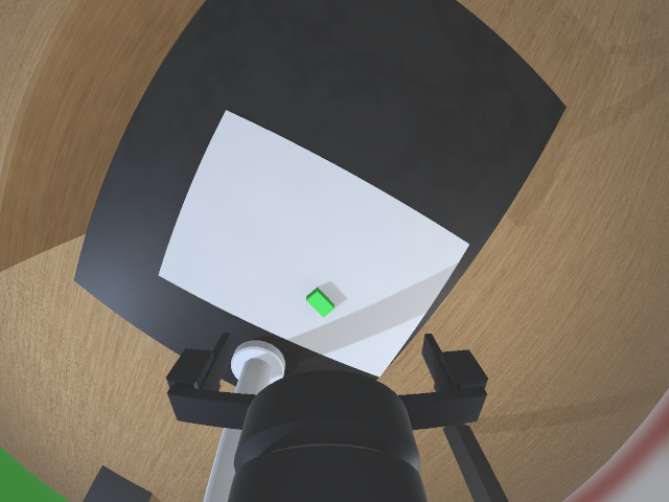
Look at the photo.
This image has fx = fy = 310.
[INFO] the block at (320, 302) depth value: 17.9 in.
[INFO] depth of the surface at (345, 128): 15.9 in.
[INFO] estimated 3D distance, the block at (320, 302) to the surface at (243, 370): 6.4 in.
